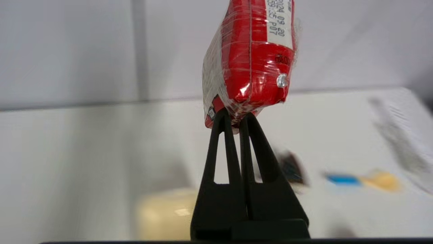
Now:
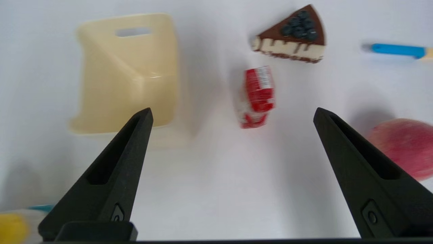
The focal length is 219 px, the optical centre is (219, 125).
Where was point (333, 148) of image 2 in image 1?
on the gripper
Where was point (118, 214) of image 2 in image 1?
on the gripper
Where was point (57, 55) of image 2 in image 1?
[63, 192]
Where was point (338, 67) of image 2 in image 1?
[311, 193]
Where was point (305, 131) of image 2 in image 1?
out of view
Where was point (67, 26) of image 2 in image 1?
[75, 159]
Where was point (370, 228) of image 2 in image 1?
on the gripper
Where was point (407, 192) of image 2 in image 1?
on the gripper
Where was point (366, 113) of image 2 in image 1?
[337, 230]
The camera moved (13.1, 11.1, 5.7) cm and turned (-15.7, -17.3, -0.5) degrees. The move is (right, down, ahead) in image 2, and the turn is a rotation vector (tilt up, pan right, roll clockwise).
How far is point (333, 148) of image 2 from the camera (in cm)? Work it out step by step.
Match in image 1: it moves with the camera, so can't triangulate
Estimated depth ≈ 10.4 cm
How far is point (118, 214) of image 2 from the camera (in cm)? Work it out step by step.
Match in image 1: it moves with the camera, so can't triangulate
Estimated depth ≈ 7.7 cm
